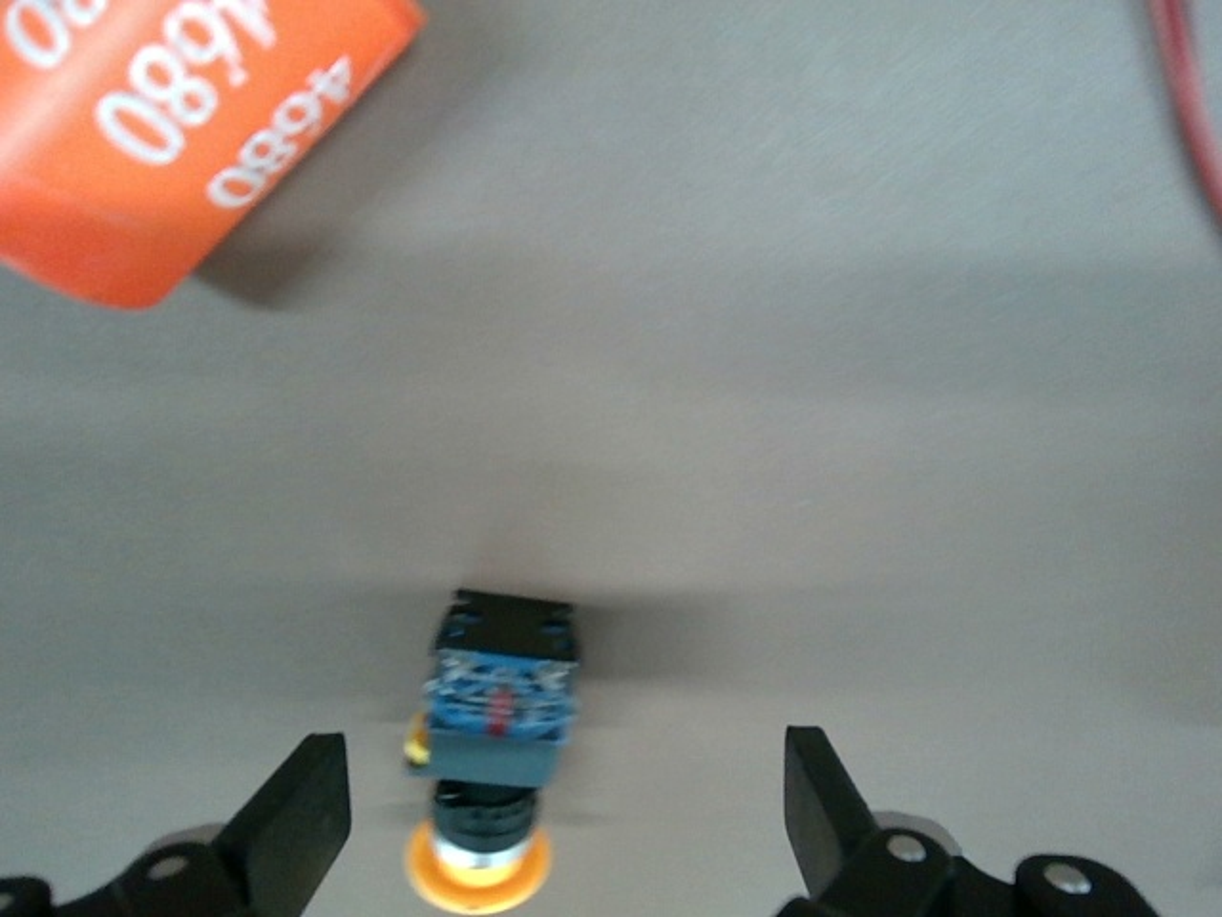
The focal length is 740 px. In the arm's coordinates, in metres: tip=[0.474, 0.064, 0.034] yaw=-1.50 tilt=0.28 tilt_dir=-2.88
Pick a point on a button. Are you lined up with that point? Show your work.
Button: at (497, 715)
Where the gripper would land: (570, 692)
Error right in the picture ≈ -0.018 m
Error up in the picture ≈ -0.005 m
Picture right, in the arm's axes = (cos(yaw), sin(yaw)) = (cos(-1.50), sin(-1.50)) = (0.071, -0.997)
Picture up, in the arm's axes = (-sin(yaw), cos(yaw)) = (0.997, 0.071)
Move = error right · picture right + error up · picture up = -0.018 · (0.071, -0.997) + (-0.005) · (0.997, 0.071) = (-0.006, 0.018) m
Goal = tip + move = (0.474, 0.064) + (-0.006, 0.018) = (0.468, 0.082) m
Length of the move = √((-0.006)² + 0.018²) = 0.019 m
Lined up (within 0.02 m)? 0.019 < 0.02, so yes
